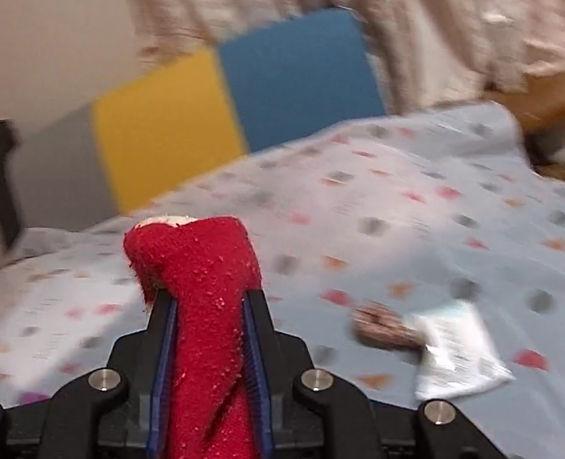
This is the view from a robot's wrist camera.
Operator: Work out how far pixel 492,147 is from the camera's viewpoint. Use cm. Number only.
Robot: 72.8
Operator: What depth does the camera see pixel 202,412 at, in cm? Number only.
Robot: 8.9
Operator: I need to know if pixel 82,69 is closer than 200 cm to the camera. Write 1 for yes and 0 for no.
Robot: 1
